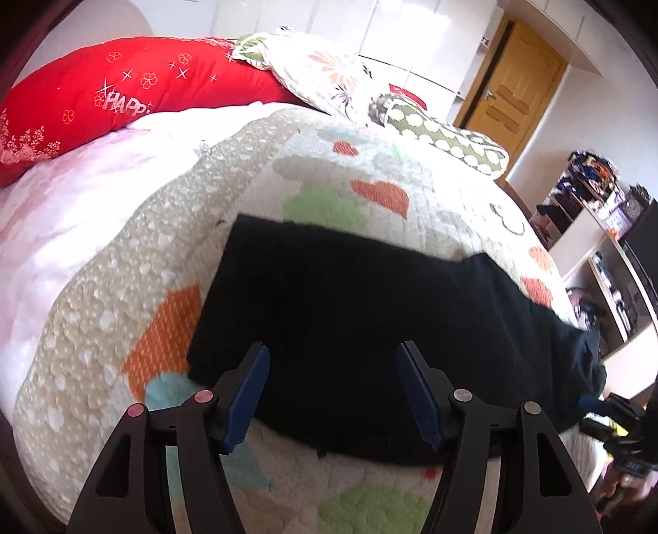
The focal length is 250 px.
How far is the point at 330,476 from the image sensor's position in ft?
0.40

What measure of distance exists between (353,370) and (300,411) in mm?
43

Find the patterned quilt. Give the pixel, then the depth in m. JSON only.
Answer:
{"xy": [230, 205], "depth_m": 0.258}

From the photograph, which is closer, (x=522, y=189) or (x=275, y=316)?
(x=275, y=316)

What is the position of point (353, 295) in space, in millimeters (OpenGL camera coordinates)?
(16, -11, -188)

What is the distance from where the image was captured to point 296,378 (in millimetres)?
145

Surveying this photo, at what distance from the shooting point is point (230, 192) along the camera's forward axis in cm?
27.2

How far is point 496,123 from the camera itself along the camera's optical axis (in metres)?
1.88

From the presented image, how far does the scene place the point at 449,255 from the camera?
29.9cm

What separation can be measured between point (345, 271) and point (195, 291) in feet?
0.40

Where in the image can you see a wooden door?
(514,90)

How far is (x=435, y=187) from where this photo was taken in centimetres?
42.2

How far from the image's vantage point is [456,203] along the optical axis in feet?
1.34

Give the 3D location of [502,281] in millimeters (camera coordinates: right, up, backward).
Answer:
(205, -1, -257)

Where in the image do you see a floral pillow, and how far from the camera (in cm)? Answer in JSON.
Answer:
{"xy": [329, 77], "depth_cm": 47.9}

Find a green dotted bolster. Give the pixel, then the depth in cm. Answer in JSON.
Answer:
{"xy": [443, 139], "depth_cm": 57.1}

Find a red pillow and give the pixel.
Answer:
(103,94)

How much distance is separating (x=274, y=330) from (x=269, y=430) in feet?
0.21

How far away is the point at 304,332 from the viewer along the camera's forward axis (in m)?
0.16

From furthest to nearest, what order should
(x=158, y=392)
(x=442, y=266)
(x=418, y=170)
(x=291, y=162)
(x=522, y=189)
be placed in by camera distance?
(x=522, y=189)
(x=418, y=170)
(x=291, y=162)
(x=442, y=266)
(x=158, y=392)

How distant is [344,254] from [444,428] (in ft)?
0.54

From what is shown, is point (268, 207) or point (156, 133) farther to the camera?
point (156, 133)
